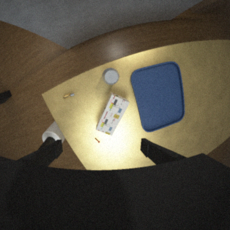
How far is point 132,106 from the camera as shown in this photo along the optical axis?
0.378 m

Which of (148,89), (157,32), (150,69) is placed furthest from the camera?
(157,32)

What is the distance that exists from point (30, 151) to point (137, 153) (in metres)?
1.695

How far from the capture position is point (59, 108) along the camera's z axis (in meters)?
0.359

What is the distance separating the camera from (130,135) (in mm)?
423

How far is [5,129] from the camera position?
44.78 inches

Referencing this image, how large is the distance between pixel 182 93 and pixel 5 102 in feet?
6.153

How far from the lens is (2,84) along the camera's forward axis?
889 mm

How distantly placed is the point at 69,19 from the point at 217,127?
1.048 metres

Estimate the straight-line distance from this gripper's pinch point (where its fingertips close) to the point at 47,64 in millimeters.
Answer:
1174

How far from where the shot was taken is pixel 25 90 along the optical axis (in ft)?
3.208

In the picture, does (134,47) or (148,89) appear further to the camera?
(134,47)

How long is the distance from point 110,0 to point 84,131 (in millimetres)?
668

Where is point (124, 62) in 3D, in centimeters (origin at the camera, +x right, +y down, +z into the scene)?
(3.5, -16.4, 32.2)

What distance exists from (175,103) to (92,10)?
630 millimetres

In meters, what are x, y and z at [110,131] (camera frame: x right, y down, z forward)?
(-0.014, 0.054, 0.363)

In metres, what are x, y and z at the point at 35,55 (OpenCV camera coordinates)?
(-0.833, -0.651, 0.854)

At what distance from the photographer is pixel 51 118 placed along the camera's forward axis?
114.4 cm

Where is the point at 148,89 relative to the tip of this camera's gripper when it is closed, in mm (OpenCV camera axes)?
(133, -129, 213)

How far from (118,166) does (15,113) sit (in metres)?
1.506

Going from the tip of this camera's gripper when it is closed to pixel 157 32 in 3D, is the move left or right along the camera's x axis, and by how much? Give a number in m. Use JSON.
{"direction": "right", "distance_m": 0.499}

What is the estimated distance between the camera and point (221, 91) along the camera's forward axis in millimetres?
384

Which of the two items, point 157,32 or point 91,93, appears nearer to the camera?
point 91,93

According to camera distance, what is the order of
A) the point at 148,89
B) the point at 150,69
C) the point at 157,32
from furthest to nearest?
the point at 157,32, the point at 148,89, the point at 150,69

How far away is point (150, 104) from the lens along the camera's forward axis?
37.8 centimetres

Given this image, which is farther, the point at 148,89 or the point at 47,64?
the point at 47,64
